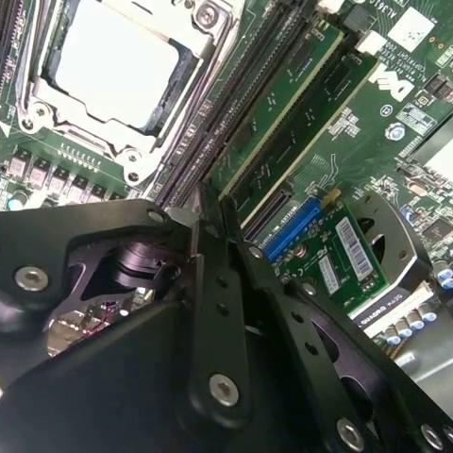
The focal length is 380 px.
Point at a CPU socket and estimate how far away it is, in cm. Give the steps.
Position in the image: (124, 71)
Opposite edges: (49, 22), (202, 100)
Size in pixels = sqrt((202 - 49)^2 + (100 - 22)^2) = 172 px
Actual size: about 6.9 cm
Distance from the camera = focal length * actual size / size in pixels = 380 * 6.9 / 172 = 15.2 cm
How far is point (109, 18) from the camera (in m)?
0.142
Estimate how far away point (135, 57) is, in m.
0.150
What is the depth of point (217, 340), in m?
0.075
